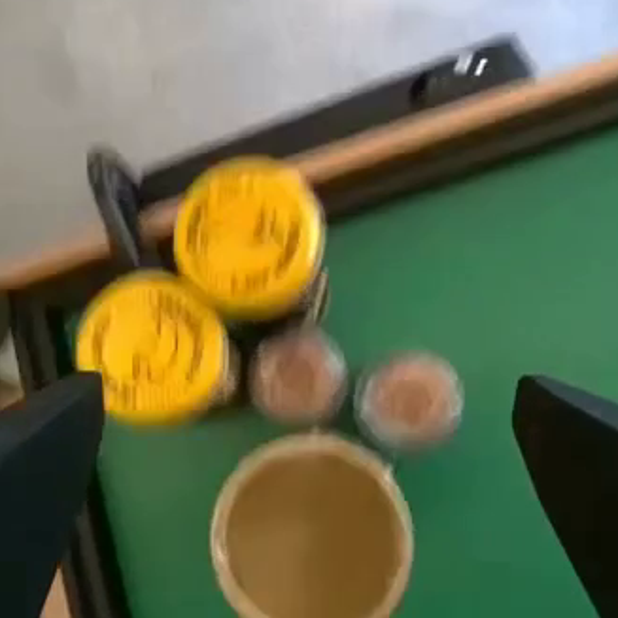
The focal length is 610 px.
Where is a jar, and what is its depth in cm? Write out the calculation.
Pixel: (248, 239)
Edge pixels: (248, 157), (248, 320)
Size in the image = 320 − 157 = 163 px
True size ≈ 5.3 cm
Depth = focal length × true size ÷ size in the image = 610 × 5.3 ÷ 163 = 19.8 cm
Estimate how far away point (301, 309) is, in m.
0.237
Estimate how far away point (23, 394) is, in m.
0.297
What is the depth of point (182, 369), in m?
0.197
